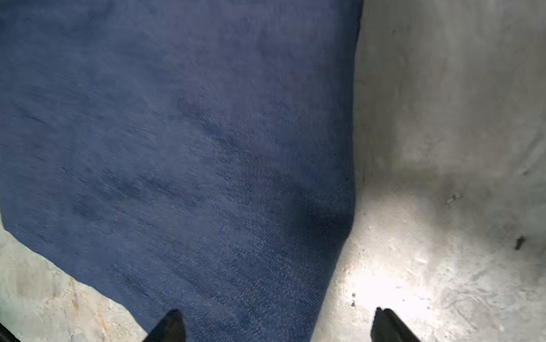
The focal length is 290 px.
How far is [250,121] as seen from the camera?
0.130 metres

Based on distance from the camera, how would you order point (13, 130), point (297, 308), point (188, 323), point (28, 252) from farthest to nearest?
point (28, 252)
point (13, 130)
point (188, 323)
point (297, 308)

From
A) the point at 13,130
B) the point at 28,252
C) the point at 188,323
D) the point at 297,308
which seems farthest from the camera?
the point at 28,252

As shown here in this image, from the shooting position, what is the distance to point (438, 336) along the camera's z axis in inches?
5.23

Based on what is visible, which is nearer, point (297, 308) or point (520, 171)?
point (520, 171)

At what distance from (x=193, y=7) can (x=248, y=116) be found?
52mm

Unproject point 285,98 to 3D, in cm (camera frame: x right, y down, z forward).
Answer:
(0.6, -3.0, 12.7)

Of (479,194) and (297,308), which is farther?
(297,308)

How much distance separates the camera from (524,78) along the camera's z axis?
0.109 meters

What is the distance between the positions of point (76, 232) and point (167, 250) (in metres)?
0.114

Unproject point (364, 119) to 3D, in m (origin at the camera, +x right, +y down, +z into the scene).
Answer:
(0.043, -0.023, 0.134)

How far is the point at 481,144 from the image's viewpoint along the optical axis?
11.7cm

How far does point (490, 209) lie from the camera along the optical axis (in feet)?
0.388

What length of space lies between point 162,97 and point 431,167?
0.431 feet

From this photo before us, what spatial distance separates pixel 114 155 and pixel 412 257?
17.3cm

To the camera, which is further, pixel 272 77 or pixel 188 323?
pixel 188 323

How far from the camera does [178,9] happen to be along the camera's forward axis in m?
0.130

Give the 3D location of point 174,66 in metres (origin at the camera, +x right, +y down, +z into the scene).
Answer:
(-0.048, -0.047, 0.138)

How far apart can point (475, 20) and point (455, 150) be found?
0.158ft

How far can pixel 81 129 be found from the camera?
19.4cm

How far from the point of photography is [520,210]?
114mm

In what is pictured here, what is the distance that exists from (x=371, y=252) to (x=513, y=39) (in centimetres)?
9.9

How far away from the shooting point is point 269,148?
0.134m
